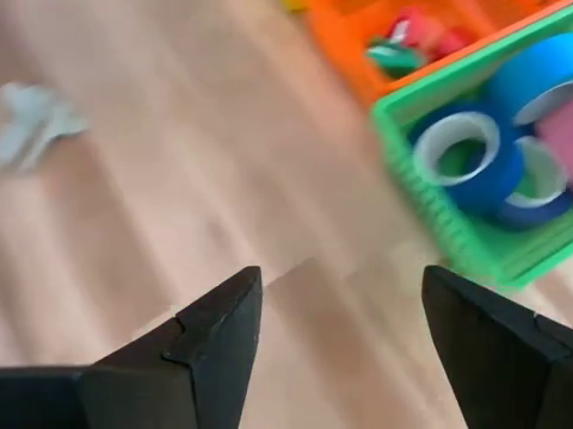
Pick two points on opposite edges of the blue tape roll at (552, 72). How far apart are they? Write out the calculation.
True span ~ 3.7 cm
Opposite edges: (526, 49), (561, 105)
Span in the image = sqrt((561 - 526)**2 + (105 - 49)**2) = 66 px
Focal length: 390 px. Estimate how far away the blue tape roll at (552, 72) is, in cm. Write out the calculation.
Depth = focal length * true span / span in the image = 390 * 3.7 / 66 = 21.9 cm
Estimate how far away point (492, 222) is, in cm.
22.4
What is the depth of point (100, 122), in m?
0.259
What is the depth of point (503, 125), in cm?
20.0
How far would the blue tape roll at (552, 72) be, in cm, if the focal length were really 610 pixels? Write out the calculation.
Depth = focal length * true span / span in the image = 610 * 3.7 / 66 = 34.2 cm
